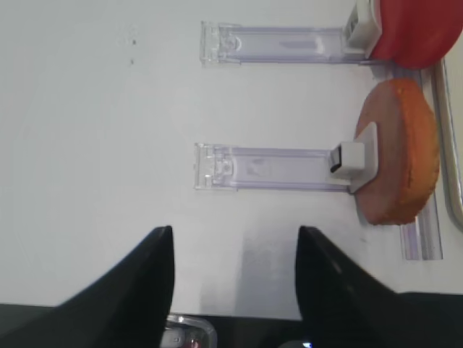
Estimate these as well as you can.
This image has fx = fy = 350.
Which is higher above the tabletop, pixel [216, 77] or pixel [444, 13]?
pixel [444, 13]

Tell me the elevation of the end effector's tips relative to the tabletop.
6.3 inches

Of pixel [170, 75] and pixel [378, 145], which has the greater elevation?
pixel [378, 145]

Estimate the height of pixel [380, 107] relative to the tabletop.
2.7 inches

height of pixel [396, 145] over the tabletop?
3.4 inches

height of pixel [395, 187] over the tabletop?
3.2 inches

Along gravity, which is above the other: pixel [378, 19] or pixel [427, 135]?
pixel [427, 135]

